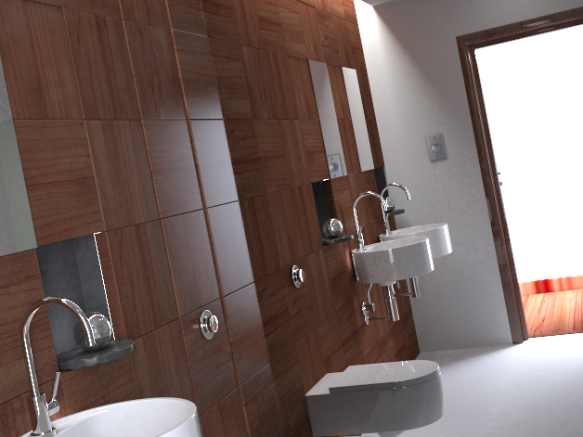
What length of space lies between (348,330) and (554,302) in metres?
0.73

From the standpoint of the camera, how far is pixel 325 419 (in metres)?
3.13

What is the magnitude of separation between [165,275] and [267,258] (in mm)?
654

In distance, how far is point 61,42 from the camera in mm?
2225

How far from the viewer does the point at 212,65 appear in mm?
3107

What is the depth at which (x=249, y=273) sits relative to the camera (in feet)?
10.3

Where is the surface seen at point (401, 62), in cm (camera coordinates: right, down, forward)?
(38, -55, 288)

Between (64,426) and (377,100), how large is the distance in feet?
5.25

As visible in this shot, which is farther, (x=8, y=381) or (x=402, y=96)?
(x=402, y=96)

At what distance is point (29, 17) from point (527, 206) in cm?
170

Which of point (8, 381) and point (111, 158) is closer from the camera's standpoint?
point (8, 381)

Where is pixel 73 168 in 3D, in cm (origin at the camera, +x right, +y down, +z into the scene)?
(-58, -13, 219)

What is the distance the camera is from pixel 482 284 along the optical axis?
2.88m

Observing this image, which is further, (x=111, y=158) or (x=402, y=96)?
(x=402, y=96)

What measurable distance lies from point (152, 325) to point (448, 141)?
1197 mm

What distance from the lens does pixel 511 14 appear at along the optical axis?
108 inches

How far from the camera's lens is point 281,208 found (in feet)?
10.2

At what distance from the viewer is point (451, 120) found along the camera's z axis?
2851 millimetres

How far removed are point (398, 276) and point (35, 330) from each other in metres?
1.43

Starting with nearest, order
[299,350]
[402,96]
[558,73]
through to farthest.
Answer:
1. [558,73]
2. [402,96]
3. [299,350]

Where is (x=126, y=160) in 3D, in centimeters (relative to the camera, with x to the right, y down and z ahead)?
(-49, -18, 244)

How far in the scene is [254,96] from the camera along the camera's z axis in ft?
10.1

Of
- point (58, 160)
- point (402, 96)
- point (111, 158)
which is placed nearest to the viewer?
point (58, 160)
